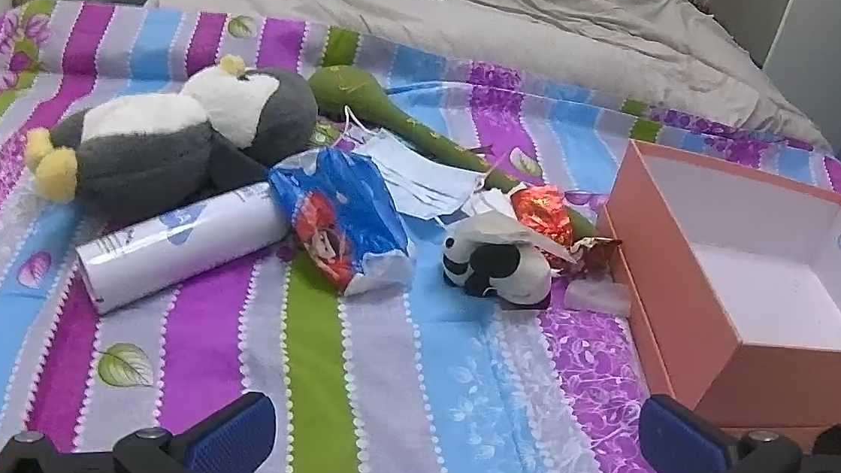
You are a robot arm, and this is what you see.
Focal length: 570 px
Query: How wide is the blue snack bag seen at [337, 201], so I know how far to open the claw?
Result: 3.6 in.
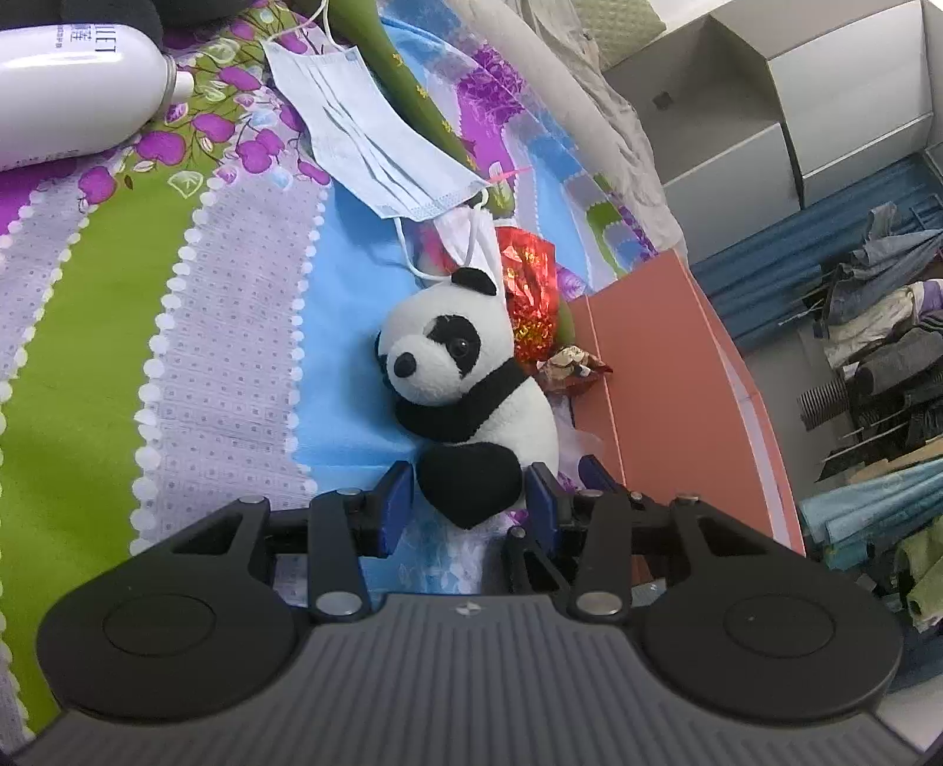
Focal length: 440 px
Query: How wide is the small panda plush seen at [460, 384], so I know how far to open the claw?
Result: 2.2 in.
